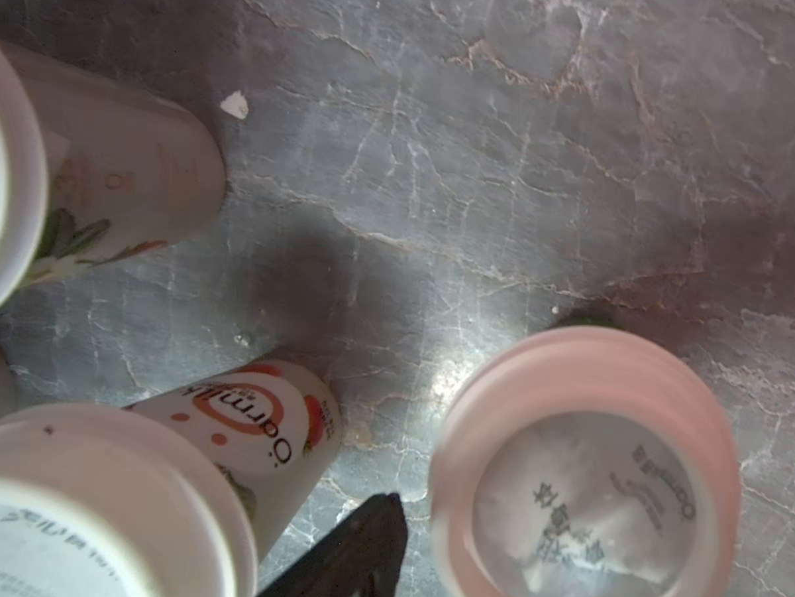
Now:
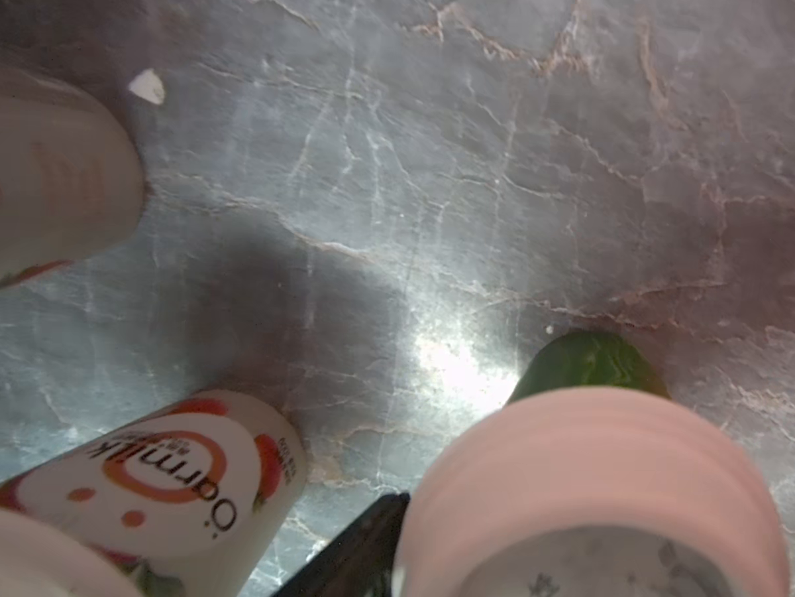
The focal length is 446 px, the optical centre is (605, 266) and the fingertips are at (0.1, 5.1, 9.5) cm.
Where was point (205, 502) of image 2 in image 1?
[268, 437]
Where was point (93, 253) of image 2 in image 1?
[182, 238]
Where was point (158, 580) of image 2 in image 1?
[237, 487]
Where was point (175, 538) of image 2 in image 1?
[248, 459]
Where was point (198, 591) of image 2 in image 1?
[265, 504]
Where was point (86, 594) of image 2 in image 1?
[195, 480]
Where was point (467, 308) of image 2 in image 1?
[485, 290]
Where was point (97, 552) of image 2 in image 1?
[201, 452]
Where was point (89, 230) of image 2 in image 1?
[184, 217]
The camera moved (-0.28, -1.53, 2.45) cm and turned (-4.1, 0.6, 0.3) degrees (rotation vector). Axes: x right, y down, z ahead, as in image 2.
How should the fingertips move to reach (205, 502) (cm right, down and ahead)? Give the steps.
Match in image 1: (268, 437)
Lens distortion: small
Without the rotation = (268, 437) rotated by (4.1, -0.6, -0.3) degrees = (270, 404)
Shift in y = 404 - 502 = -98 px
Pixels from centre = 404 - 266 = 138 px
Depth = (focal length * move down - pixels from centre * move ahead) / shift = (446 * (-1.53) - 138 * 2.45) / (-98) = (-682.38 - 338.1) / (-98) = -1020.48 / (-98) = 10.4 cm
Right of the camera: about -9.4 cm
Down from the camera: about 5.1 cm
Offset = (right, down, depth) - fingertips = (-9.4, 5.1, 10.4) - (0.1, 5.1, 9.5) = (-9.5, 0.0, 0.9) cm
Between the fingers? no
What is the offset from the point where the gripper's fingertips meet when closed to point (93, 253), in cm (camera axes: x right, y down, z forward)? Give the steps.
Match in image 1: (182, 238)
Lens distortion: small
Without the rotation = (182, 238) rotated by (4.1, -0.6, -0.3) degrees = (170, 208)
Shift in x = 170 - 93 = 77 px
Pixels from centre = 170 - 605 = -435 px
Depth = (focal length * move right - pixels from centre * move ahead) / shift = (446 * (-0.28) - (-435) * 2.45) / 77 = (-124.88 - (-1065.75)) / 77 = 940.87 / 77 = 12.2 cm
Right of the camera = (x - centre x) * depth / focal length = (93 - 605) * 12.2 / 446 = -14.0 cm
Down from the camera = (y - centre y) * depth / focal length = (253 - 266) * 12.2 / 446 = -0.4 cm
Offset = (right, down, depth) - fingertips = (-14.0, -0.4, 12.2) - (0.1, 5.1, 9.5) = (-14.1, -5.5, 2.7) cm
Between the fingers? no
